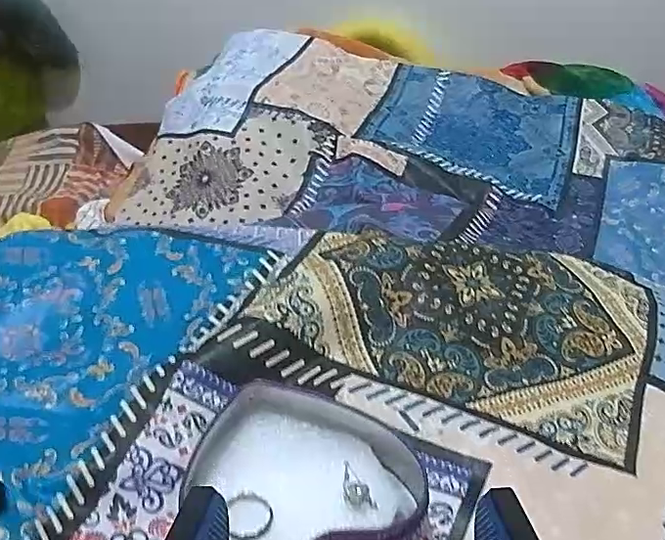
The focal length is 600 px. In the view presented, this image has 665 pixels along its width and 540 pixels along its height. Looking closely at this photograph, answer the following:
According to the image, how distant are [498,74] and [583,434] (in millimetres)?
605

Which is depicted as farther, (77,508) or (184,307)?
(184,307)

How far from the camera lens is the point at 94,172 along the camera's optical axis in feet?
3.290

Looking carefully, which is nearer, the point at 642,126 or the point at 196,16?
the point at 642,126

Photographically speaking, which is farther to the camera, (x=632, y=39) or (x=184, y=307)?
(x=632, y=39)

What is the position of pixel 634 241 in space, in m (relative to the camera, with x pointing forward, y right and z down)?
(0.587, 0.318, -0.039)

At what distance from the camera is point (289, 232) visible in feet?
1.378

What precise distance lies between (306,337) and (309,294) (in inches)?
0.95

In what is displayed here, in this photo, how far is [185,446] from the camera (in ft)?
0.917

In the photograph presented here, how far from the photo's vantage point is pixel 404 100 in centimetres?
76.9

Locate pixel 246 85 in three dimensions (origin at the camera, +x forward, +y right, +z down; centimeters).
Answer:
(72.2, -10.5, -23.0)

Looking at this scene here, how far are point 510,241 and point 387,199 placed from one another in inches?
5.65

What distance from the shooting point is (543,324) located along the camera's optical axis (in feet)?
1.115

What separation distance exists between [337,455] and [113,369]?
0.150 metres

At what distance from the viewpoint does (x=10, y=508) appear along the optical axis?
23.8 cm

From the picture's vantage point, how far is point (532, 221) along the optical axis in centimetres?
60.4

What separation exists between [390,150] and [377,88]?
16.1cm

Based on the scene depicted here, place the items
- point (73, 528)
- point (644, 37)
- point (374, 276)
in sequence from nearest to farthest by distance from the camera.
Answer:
point (73, 528)
point (374, 276)
point (644, 37)

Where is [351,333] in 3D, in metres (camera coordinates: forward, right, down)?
(0.335, 0.011, 0.035)

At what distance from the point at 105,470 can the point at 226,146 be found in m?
0.478

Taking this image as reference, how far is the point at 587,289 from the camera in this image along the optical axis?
367 millimetres

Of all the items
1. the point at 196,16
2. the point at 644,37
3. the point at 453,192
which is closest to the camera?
the point at 453,192

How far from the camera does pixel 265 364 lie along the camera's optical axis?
12.42 inches
